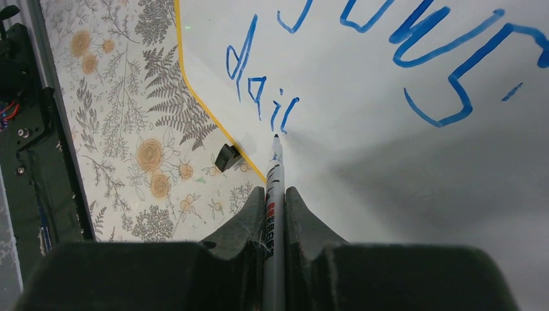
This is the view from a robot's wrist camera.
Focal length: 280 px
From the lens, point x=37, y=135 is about 15 inches away.
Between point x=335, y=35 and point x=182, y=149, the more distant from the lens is point x=182, y=149.
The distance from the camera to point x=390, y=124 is 5 inches.
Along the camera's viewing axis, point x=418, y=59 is 4 inches out.
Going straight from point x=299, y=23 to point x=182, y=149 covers 9 inches.
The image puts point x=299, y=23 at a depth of 6 inches.
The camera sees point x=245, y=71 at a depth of 8 inches.
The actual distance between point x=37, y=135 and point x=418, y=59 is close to 19 inches.
